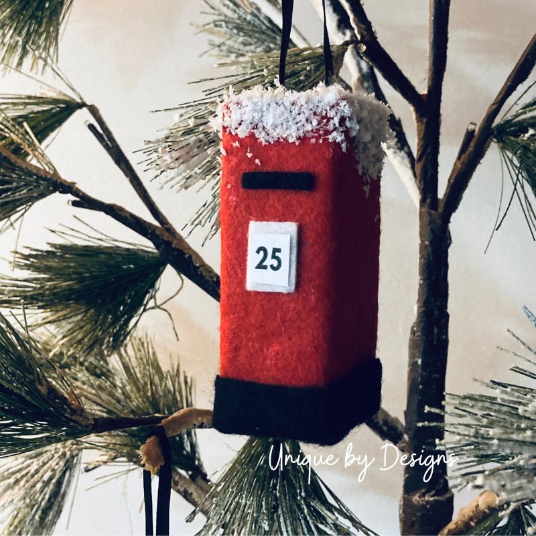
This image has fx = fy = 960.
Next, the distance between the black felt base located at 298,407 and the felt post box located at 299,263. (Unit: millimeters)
Approx. 42mm.

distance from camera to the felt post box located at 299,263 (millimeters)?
Approx. 279mm.

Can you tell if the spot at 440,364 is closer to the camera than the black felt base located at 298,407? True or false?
False.

